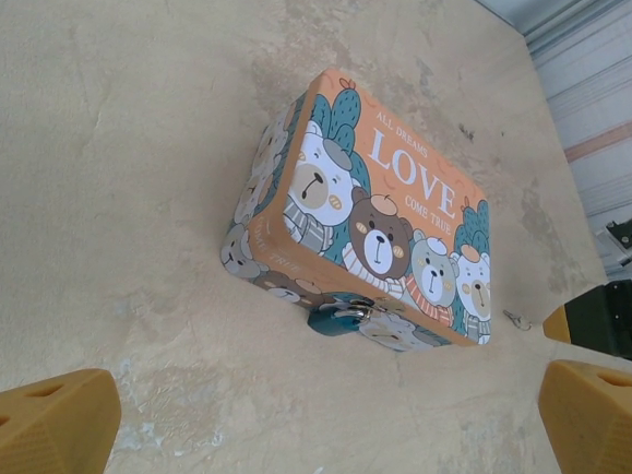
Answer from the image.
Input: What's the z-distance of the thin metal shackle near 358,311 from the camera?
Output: 264mm.
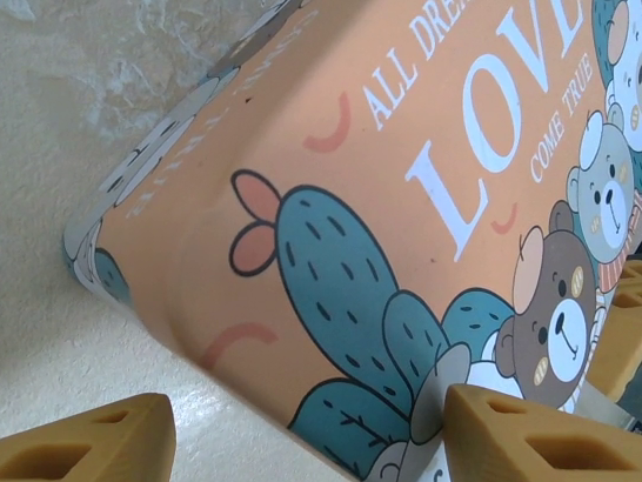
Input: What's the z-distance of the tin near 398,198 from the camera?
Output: 80mm.
